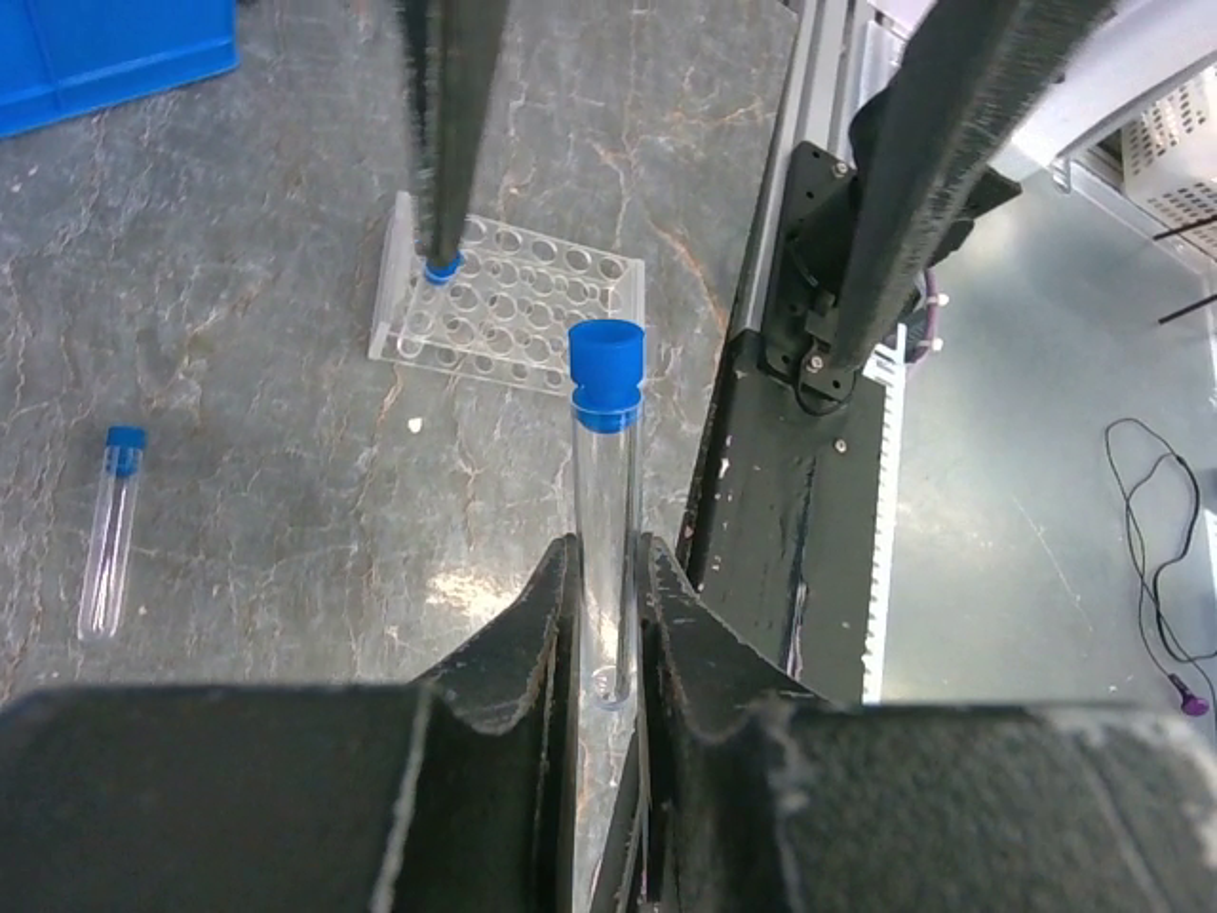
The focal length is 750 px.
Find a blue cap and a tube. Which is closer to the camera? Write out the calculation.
Blue cap: pixel (605, 347), depth ≈ 11.8 cm
Tube: pixel (124, 442), depth ≈ 29.5 cm
Comparison: 11.8 < 29.5
Answer: blue cap
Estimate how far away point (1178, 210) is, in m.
0.72
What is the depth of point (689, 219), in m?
0.48
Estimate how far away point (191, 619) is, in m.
0.30
